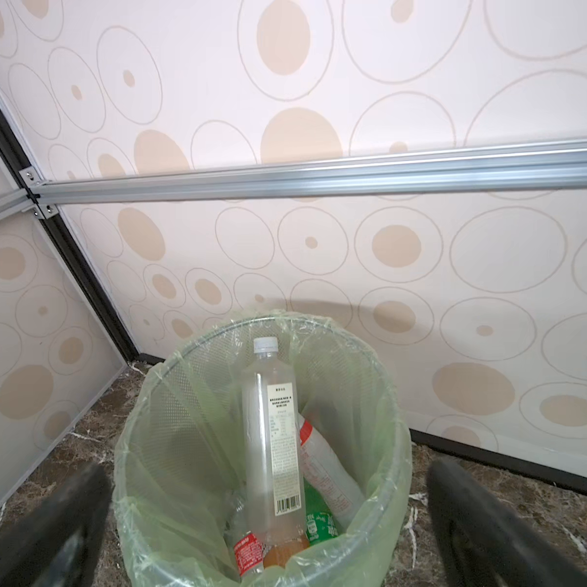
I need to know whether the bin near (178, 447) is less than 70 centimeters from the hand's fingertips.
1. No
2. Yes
2

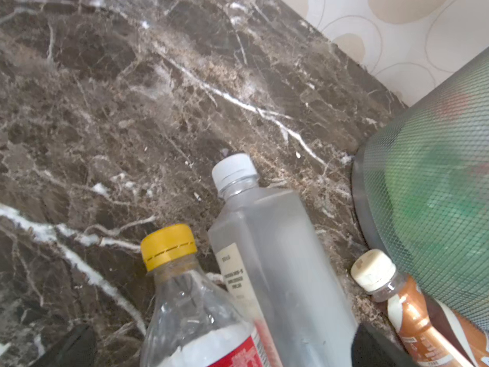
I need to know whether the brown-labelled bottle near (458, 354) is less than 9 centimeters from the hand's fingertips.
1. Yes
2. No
2

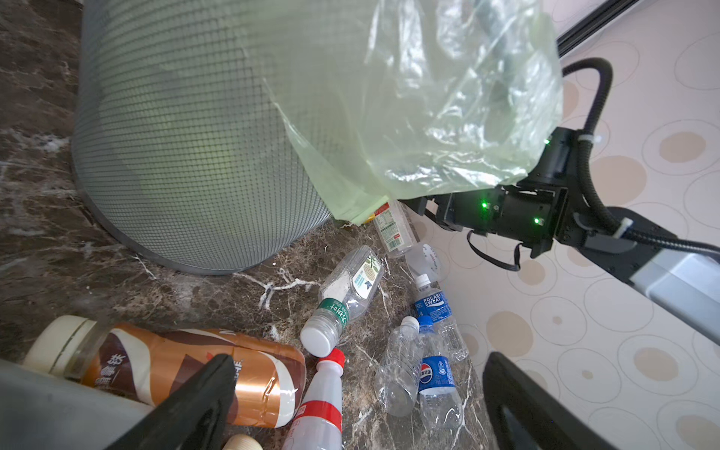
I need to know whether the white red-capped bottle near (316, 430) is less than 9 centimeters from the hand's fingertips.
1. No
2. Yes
1

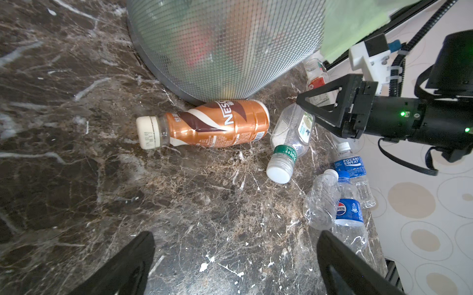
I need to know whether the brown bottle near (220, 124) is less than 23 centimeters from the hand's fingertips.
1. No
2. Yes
2

